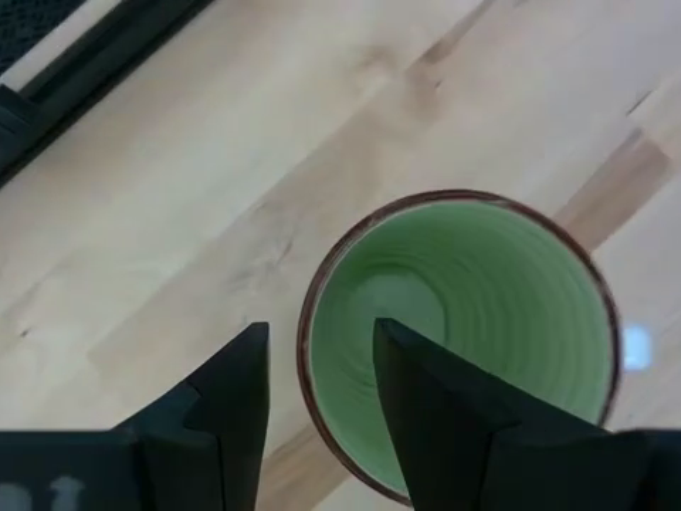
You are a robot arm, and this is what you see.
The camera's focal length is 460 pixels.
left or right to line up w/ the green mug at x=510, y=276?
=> Right.
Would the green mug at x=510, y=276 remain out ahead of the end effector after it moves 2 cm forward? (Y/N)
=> Y.
